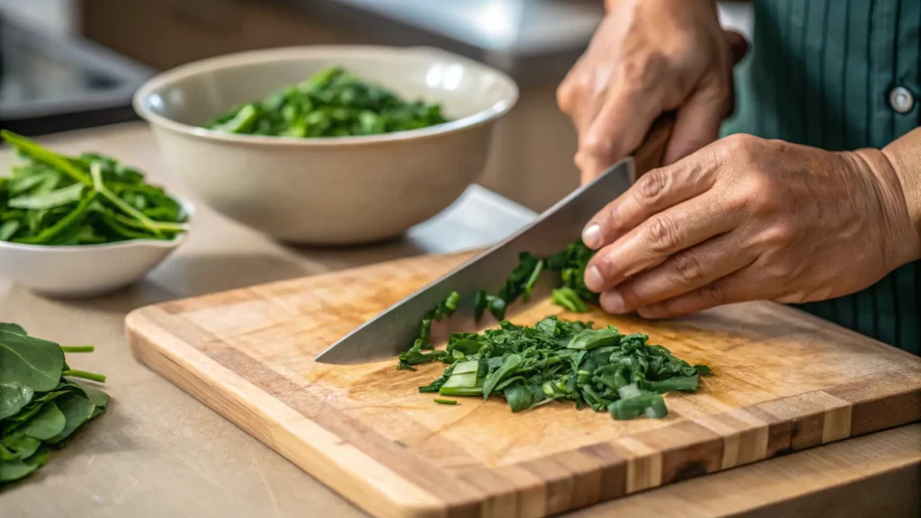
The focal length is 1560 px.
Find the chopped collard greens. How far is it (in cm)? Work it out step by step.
Pixel: (552, 350)
Edges: (420, 334), (707, 372)
Size in pixels = √((707 - 420)² + (372 - 334)²) = 290 px
True size ≈ 13.9 cm
Depth = focal length × true size / size in pixels = 1560 × 13.9 / 290 = 74.8 cm
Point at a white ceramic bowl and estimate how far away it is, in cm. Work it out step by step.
Pixel: (327, 165)
Edges: (158, 143), (490, 138)
Size in pixels = √((490 - 158)² + (143 - 138)²) = 332 px
True size ≈ 19.7 cm
Depth = focal length × true size / size in pixels = 1560 × 19.7 / 332 = 92.6 cm
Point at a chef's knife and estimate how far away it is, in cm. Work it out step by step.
Pixel: (498, 261)
Edges: (318, 361), (669, 134)
Size in pixels = √((669 - 318)² + (361 - 134)²) = 418 px
True size ≈ 22.5 cm
Depth = focal length × true size / size in pixels = 1560 × 22.5 / 418 = 84.0 cm
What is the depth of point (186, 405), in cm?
75.8
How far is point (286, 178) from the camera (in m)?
0.894
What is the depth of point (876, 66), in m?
0.886
